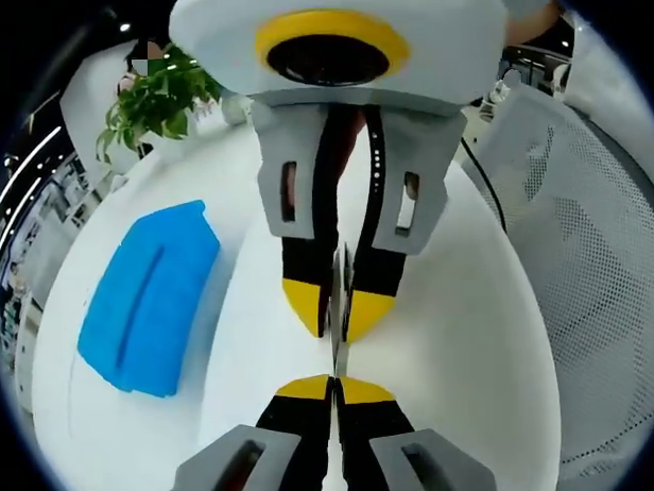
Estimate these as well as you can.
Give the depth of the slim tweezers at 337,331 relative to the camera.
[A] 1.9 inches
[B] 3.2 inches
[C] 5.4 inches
C
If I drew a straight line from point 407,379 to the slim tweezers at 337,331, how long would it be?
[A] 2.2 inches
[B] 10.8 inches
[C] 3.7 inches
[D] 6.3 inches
A
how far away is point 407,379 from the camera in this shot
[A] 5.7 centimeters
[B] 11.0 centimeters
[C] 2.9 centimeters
B
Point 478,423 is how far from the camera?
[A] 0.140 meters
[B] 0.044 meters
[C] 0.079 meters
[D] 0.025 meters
C
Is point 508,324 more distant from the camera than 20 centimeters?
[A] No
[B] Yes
A
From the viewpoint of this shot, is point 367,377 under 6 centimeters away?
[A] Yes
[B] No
B
